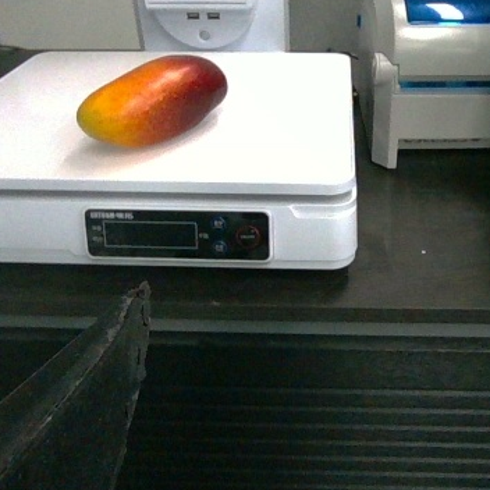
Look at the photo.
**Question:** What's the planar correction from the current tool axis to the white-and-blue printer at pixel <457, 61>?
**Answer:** In gripper coordinates, pointing the fingers straight at the white-and-blue printer at pixel <457, 61> calls for a shift of 10.9 centimeters right and 9.6 centimeters down.

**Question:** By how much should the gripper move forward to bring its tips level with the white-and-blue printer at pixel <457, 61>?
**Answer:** The forward offset of the white-and-blue printer at pixel <457, 61> from the gripper's fingertips along the tool axis is 42.3 centimeters.

